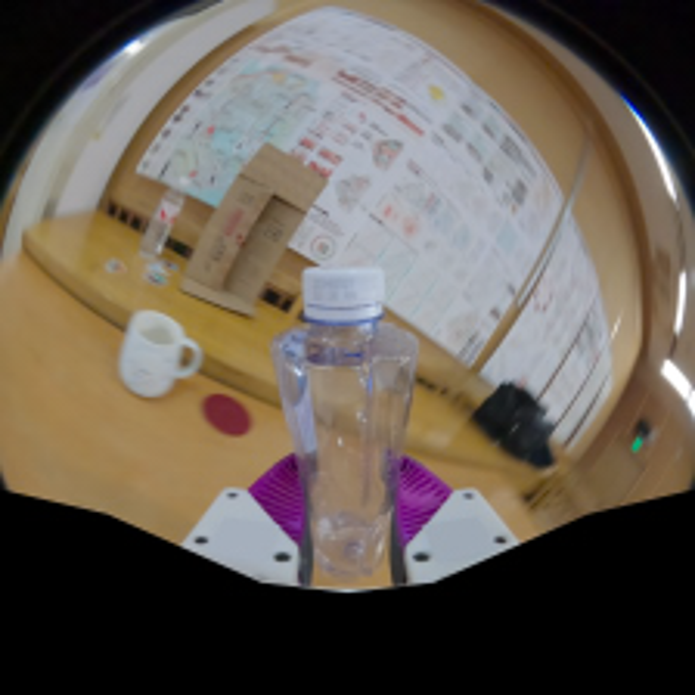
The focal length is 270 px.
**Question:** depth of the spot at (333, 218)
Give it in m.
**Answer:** 0.823 m or so.

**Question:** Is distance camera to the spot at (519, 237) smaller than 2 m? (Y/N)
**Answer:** Y

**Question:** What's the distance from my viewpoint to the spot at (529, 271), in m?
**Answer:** Depth: 1.111 m.

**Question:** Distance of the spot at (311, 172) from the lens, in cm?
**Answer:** Maybe 59.8 cm.

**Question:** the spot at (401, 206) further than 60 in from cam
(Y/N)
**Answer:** N

